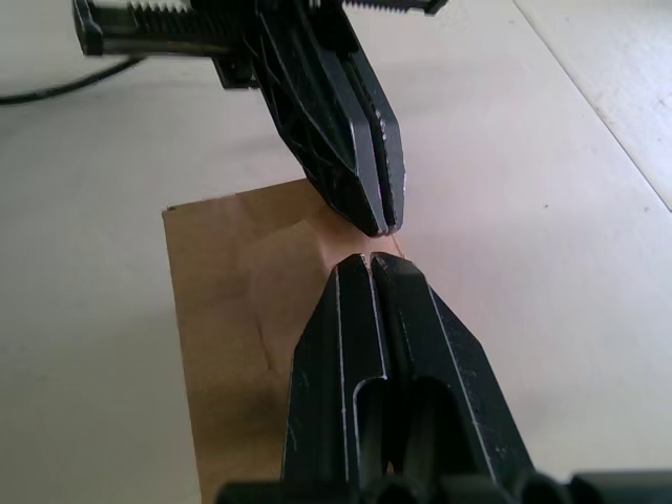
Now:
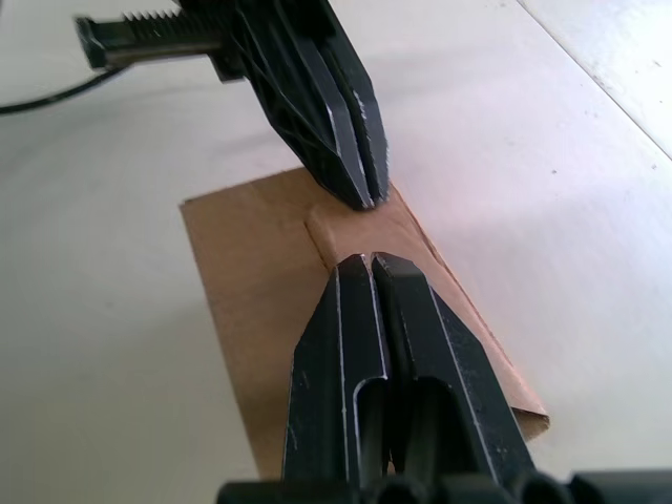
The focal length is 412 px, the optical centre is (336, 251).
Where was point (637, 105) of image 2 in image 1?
[637, 143]
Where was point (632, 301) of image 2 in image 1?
[610, 348]
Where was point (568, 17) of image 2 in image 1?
[578, 44]
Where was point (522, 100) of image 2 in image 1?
[523, 128]
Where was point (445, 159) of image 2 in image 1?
[440, 184]
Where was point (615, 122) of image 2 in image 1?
[613, 159]
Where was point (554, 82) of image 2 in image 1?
[557, 112]
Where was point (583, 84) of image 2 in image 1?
[585, 116]
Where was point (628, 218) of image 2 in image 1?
[615, 261]
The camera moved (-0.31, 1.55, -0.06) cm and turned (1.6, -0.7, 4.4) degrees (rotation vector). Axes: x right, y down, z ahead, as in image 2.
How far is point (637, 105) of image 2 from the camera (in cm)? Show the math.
In image 1: (637, 143)
Lens distortion: too large to triangulate
Depth by eye ≈ 23.6 cm
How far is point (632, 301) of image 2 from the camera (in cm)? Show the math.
In image 1: (610, 348)
Lens distortion: small
Without the rotation = (610, 348) rotated by (-1.6, 0.7, -4.4) degrees = (626, 339)
Parallax in y = 339 − 301 = 38 px
Pixels from centre = 339 − 251 = 88 px
Depth = (focal length × move down − pixels from centre × move ahead) ÷ parallax = (412 × 1.55 − 88 × (-0.06)) ÷ 38 = (638.6 − (-5.28)) ÷ 38 = 643.88 ÷ 38 = 16.9 cm
